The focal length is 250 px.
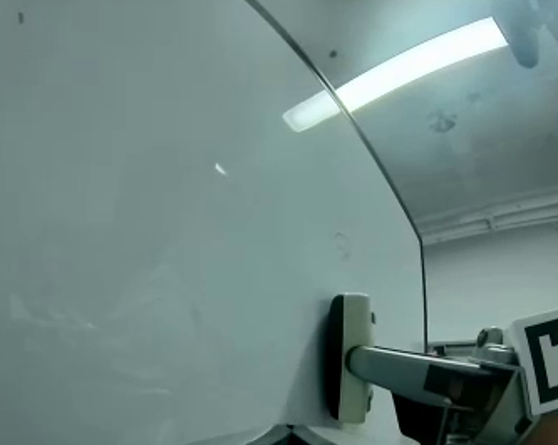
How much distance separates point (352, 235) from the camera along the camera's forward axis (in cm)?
30.6

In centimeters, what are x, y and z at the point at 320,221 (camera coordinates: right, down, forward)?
(4.1, -0.2, 25.3)

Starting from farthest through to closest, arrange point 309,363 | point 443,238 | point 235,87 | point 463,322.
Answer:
1. point 443,238
2. point 463,322
3. point 235,87
4. point 309,363

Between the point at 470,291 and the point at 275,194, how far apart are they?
274.5 centimetres

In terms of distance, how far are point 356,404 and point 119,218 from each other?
0.677 feet

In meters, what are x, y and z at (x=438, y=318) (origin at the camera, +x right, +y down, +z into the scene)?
(1.632, 0.894, 2.167)

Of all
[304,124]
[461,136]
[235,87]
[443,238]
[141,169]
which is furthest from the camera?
[443,238]

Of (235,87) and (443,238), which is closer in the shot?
(235,87)

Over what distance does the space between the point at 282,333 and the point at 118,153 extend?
151mm

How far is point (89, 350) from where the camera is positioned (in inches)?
3.20

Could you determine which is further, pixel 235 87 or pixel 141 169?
pixel 235 87

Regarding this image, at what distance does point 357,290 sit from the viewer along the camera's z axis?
0.279m

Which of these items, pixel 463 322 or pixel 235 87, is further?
pixel 463 322

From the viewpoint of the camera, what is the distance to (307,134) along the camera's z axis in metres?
0.287

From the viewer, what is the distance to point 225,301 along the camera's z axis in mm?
141

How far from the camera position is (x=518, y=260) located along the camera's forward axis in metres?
1.895

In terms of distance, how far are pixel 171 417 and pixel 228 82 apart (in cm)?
23.9

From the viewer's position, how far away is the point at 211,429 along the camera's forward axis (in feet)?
0.338

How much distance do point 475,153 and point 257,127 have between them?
218.7cm

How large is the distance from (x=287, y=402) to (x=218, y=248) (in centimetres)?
11.9

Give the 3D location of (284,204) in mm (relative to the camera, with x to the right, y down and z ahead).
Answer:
(4, -15, 215)

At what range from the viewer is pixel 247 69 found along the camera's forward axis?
237mm

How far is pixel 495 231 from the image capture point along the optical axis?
6.889 ft
